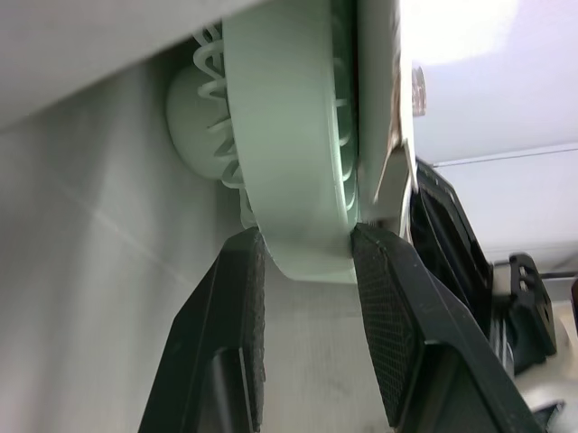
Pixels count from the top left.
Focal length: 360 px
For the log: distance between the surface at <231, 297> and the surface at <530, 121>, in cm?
About 94.8 cm
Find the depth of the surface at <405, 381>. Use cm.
About 6.3 cm
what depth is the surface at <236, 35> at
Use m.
About 0.069 m
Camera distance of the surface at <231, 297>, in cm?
About 6.7 cm
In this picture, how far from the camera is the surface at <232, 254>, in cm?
About 7.3 cm
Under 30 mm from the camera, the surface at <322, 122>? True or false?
False
